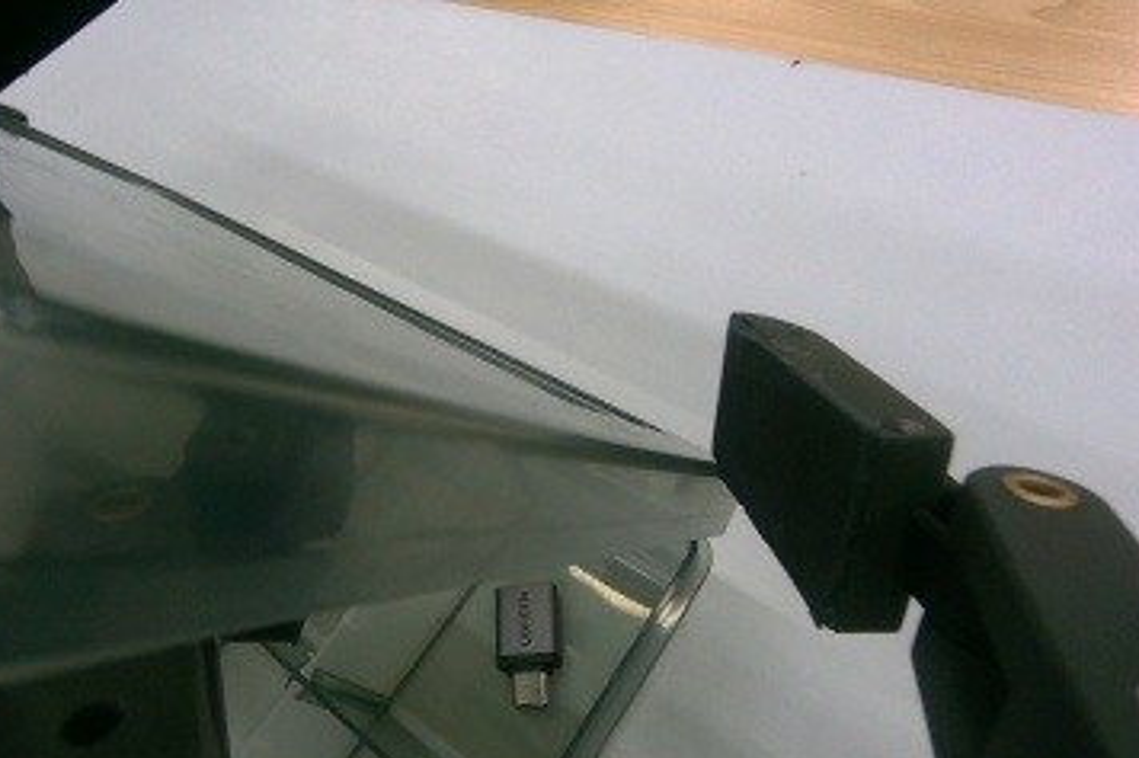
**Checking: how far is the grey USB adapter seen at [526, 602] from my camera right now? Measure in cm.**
Roughly 16.1 cm.

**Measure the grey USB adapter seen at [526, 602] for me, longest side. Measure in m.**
around 0.025 m

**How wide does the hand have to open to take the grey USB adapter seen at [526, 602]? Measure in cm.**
Something like 1.4 cm.

